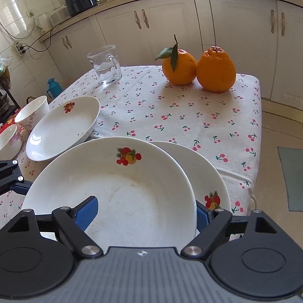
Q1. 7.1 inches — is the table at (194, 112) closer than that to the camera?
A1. no

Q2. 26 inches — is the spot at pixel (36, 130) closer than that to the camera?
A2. yes

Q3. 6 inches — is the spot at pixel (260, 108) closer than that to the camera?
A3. no

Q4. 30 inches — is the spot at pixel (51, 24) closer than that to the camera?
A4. no

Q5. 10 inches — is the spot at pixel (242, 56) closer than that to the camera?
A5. no

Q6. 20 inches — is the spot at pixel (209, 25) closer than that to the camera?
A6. no

